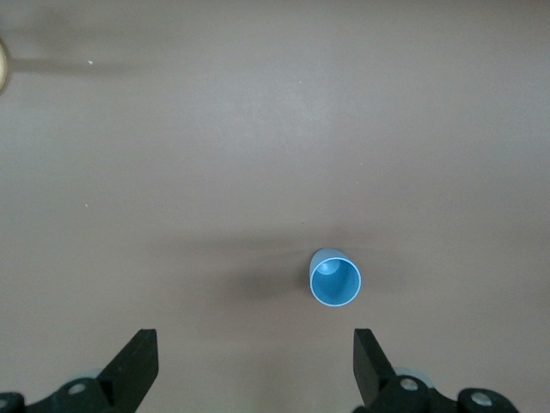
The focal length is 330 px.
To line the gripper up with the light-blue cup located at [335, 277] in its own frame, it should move 113 millimeters to the right and 95 millimeters down.
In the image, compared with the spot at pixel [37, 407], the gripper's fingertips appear higher.
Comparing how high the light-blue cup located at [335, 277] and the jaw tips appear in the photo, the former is higher.
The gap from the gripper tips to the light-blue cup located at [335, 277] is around 448 millimeters.
